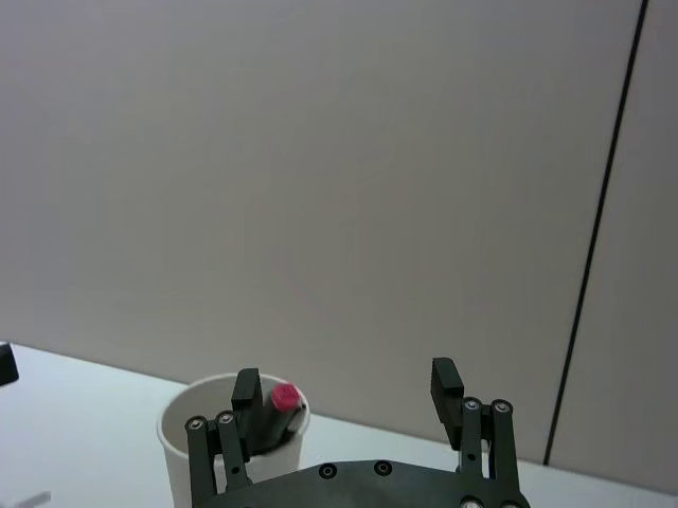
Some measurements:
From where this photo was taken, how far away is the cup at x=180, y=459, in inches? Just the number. 8.2
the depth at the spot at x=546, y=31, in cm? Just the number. 28.4
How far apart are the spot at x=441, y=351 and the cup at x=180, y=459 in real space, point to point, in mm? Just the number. 237
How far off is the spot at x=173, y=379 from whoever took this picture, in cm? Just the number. 47.3
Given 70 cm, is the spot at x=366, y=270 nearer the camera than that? yes
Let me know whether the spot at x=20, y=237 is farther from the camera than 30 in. no
